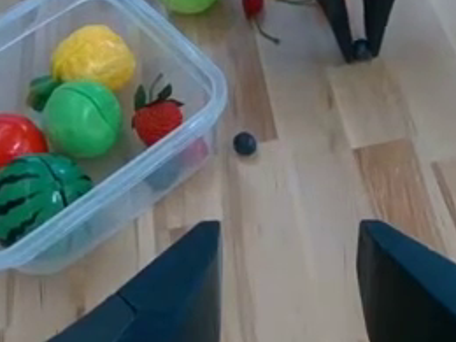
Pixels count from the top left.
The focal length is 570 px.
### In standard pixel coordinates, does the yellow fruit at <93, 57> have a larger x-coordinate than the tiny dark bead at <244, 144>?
No.

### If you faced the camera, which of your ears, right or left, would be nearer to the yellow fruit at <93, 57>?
Right.

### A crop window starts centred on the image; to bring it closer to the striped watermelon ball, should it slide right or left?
Left.

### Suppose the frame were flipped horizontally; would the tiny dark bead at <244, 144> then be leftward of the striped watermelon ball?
Yes.

